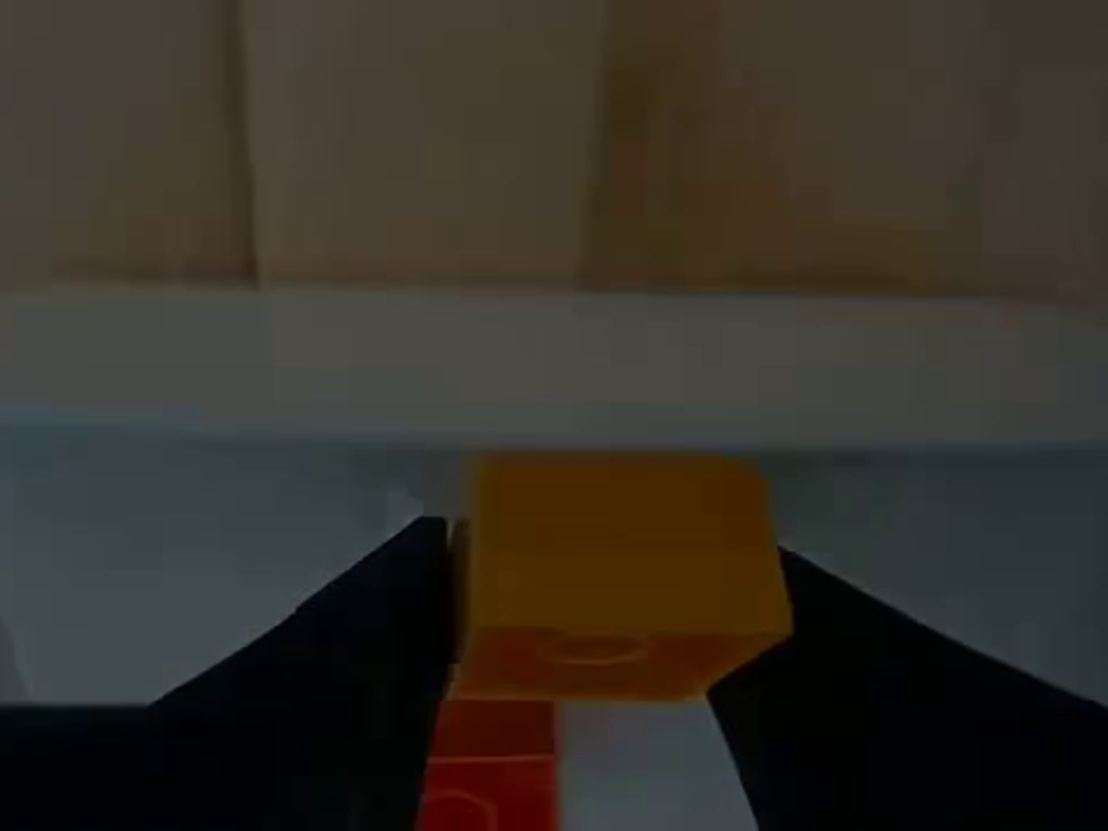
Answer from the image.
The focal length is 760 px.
### 0.05 m wide hole, the orange brick at column 620, row 571 pass or not
yes

### Distance of the orange brick at column 620, row 571 from the lens?
That's 0.073 m.

